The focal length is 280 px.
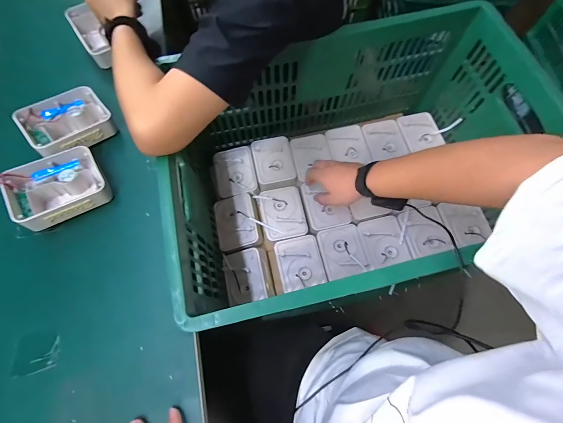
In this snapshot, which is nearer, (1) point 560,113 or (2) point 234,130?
(1) point 560,113

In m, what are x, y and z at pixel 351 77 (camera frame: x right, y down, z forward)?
(0.158, -0.303, 0.631)

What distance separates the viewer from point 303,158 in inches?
27.43

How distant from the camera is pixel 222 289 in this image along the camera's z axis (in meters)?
0.580

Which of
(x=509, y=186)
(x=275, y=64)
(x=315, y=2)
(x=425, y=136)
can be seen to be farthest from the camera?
(x=425, y=136)

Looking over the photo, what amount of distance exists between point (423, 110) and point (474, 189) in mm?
498

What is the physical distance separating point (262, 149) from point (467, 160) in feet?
1.513

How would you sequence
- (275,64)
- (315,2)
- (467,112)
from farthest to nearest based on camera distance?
1. (467,112)
2. (275,64)
3. (315,2)

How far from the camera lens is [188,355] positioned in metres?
0.389

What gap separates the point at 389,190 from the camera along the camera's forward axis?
18.48 inches

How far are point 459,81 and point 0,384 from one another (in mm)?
988

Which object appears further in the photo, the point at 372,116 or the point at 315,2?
the point at 372,116

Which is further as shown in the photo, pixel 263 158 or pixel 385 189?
pixel 263 158

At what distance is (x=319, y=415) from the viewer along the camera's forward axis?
0.423 m

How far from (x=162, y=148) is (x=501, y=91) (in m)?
0.641

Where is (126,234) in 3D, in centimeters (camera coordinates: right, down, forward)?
(-28.0, 4.1, 50.2)

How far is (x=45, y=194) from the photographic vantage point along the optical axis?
1.423 ft

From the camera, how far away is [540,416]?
0.613 feet

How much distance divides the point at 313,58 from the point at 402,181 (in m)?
0.340

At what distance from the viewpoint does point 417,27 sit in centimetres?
55.1

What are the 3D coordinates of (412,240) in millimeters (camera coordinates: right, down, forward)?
(294, 66, 627)

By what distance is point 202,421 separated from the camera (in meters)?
0.362

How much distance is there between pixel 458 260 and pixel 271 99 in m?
0.488
